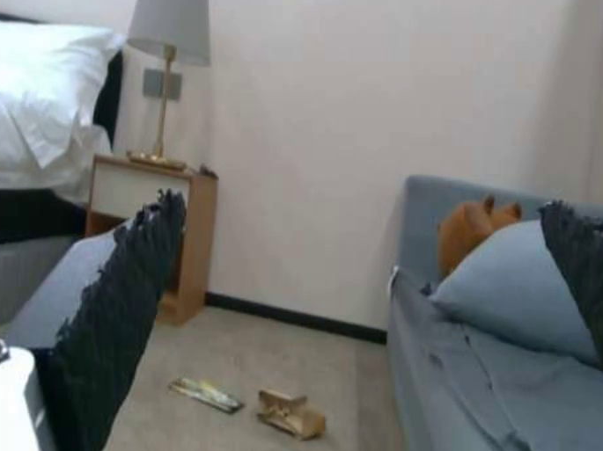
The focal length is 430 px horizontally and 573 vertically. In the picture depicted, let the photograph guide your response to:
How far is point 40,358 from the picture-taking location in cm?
7.0

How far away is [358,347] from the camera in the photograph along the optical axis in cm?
181.6

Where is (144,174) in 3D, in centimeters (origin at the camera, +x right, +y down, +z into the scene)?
(-59.0, -14.6, 164.9)

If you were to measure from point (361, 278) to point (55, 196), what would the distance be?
123.3cm

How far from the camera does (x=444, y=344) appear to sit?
749 millimetres

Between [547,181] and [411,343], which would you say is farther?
[547,181]

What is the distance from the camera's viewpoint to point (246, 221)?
1.971 meters

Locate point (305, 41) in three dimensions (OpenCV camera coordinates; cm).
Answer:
(2.2, -62.4, 191.8)

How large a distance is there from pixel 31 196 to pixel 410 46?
5.034 feet

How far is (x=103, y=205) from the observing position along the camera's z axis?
1670 millimetres

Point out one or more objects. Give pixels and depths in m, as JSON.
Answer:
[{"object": "flat dark wrapper", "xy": [207, 394], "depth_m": 1.205}, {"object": "brown paper bag", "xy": [291, 414], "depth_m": 1.108}]

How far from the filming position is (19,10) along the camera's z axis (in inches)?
81.55

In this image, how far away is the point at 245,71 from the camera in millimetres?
1958

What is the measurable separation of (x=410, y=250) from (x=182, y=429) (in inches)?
41.28

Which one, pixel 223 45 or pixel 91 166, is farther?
pixel 223 45

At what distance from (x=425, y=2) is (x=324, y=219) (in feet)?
2.798

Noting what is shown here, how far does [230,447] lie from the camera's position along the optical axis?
39.81 inches
